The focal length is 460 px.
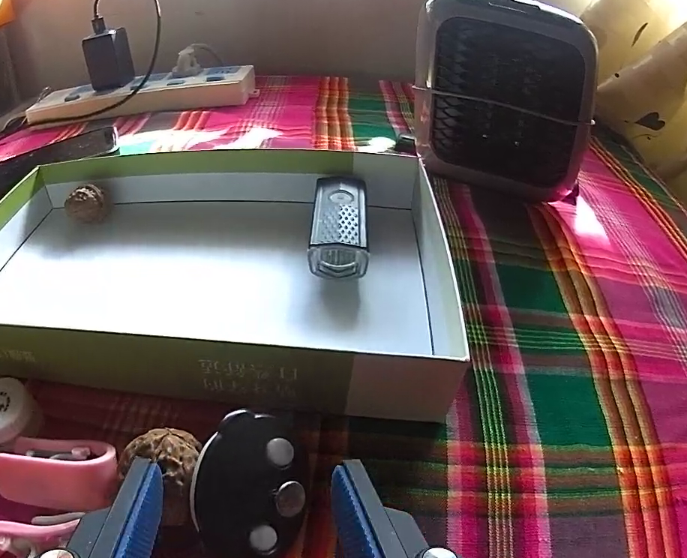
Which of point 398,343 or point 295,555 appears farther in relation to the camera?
point 398,343

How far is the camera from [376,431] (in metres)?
0.16

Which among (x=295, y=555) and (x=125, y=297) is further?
(x=125, y=297)

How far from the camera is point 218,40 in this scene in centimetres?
53.3

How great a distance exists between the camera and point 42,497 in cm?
11.2

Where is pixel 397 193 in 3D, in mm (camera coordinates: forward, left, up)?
(265, -32, 50)

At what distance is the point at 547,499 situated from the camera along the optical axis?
0.14 meters

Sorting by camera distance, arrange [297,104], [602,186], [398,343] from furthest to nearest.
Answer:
[297,104] → [602,186] → [398,343]

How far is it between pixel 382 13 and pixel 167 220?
1.367 feet

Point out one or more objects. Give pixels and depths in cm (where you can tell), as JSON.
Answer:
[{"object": "walnut", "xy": [164, 453]}, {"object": "heater", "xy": [509, 93], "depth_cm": 25.9}, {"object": "shallow green box", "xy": [127, 355], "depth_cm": 14.5}, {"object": "black bike light", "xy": [338, 228], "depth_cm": 21.3}]

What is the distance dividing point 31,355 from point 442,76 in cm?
27.0

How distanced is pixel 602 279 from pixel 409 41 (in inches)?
15.89

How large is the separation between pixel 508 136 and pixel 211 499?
0.868 ft

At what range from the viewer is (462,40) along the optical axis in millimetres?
251

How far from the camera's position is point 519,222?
0.28 meters

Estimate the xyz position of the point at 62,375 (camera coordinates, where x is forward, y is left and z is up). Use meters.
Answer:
(0.155, 0.110, -0.036)

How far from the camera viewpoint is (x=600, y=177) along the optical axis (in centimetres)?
37.1

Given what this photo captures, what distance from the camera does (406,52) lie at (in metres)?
0.53
